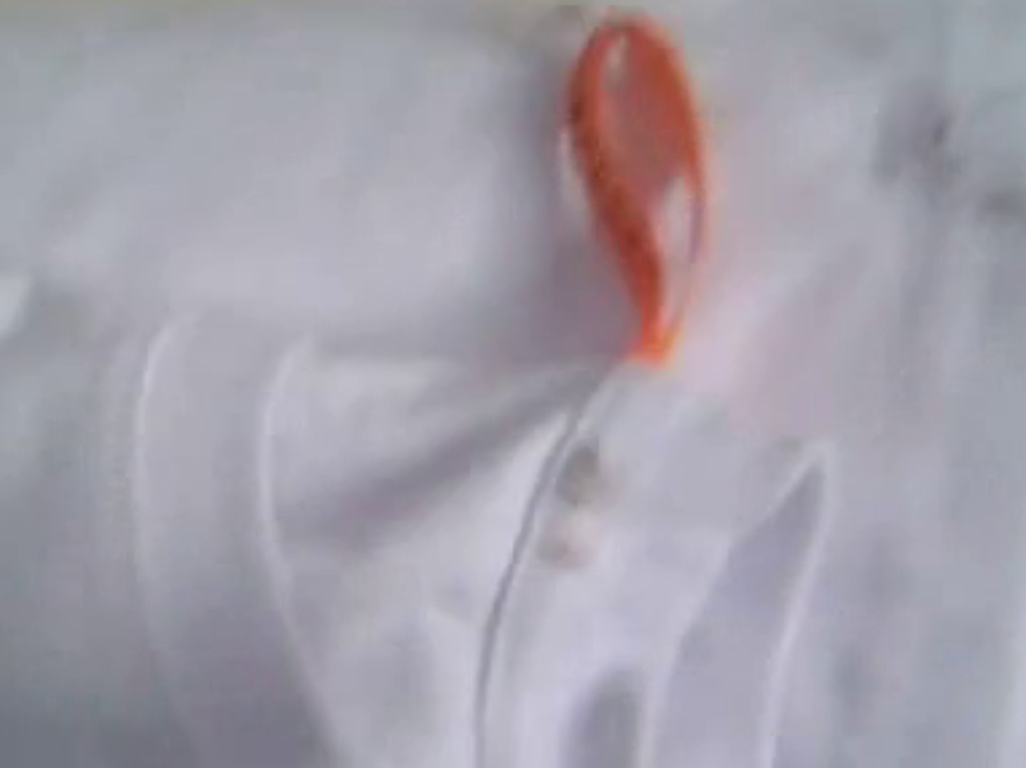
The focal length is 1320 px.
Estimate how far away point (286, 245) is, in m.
0.21
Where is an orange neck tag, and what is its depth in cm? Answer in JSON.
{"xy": [637, 140], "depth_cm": 19.6}
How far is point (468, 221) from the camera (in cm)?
20.5
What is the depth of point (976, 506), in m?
0.18
